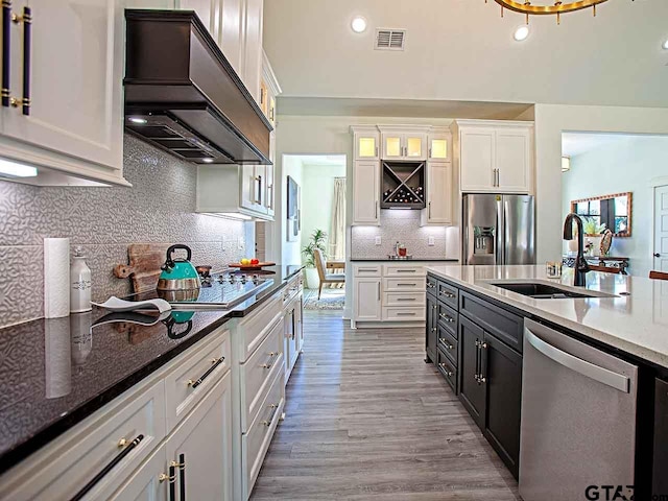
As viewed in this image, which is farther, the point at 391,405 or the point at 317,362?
the point at 317,362

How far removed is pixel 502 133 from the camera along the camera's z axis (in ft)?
15.4

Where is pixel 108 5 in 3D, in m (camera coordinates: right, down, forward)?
(-0.68, -0.73, 1.04)

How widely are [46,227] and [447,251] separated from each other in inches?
190

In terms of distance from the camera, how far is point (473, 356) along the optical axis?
2195 mm

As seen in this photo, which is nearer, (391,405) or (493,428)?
(493,428)

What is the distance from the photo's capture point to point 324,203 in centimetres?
888

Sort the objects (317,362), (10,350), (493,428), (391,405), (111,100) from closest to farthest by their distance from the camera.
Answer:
1. (10,350)
2. (111,100)
3. (493,428)
4. (391,405)
5. (317,362)

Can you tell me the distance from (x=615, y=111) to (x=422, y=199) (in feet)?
9.63

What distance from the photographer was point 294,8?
3.74m

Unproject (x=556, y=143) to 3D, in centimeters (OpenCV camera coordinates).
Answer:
(304, -146, 474)

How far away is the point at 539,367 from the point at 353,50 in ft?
12.9

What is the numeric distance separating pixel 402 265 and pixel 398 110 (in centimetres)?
220

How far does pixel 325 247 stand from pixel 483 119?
4.79m

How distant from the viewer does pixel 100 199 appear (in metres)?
1.46

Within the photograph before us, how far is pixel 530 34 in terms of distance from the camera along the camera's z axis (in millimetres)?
4023

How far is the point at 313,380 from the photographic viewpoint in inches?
117

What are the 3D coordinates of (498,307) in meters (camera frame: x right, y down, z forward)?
(0.87, 0.30, 1.84)

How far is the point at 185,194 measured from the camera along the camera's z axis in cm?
224

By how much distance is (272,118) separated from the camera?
317cm

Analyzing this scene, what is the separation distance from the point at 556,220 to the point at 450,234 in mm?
1397

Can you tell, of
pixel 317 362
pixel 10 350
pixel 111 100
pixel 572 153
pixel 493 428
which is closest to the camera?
pixel 10 350

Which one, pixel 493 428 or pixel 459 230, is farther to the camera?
pixel 459 230
